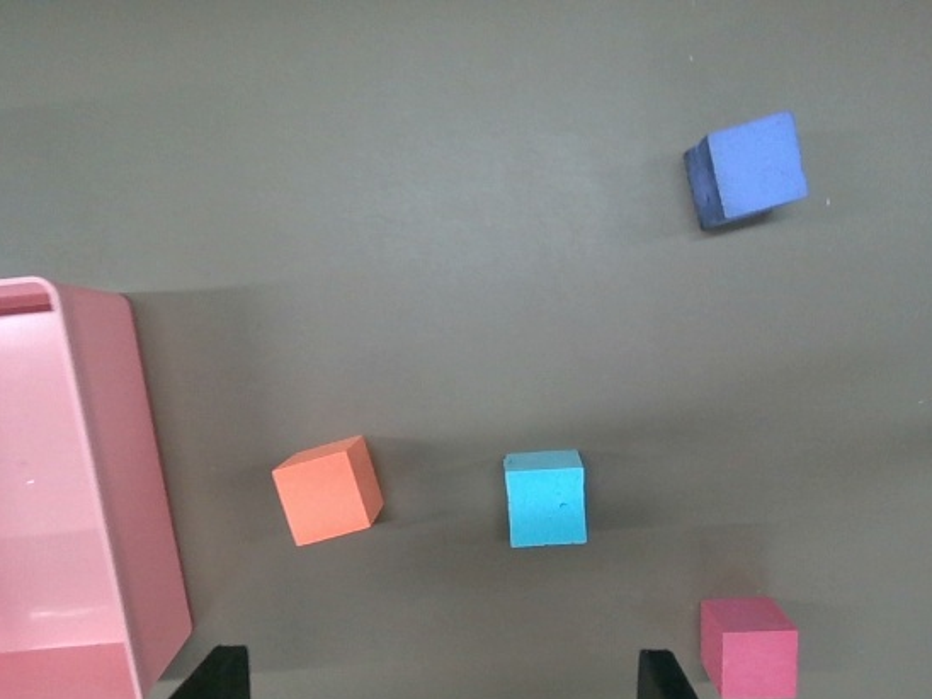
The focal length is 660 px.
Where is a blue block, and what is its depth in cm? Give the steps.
Position in the image: (745, 170)
Edge pixels: (691, 187), (800, 153)
Apparent size = √((800 − 691)² + (187 − 153)²) = 114 px
Real size ≈ 7.6 cm
Distance = focal length × real size / apparent size = 660 × 7.6 / 114 = 44.0 cm
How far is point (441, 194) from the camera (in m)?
0.512
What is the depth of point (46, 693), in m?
0.518
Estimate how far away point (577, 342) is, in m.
0.529
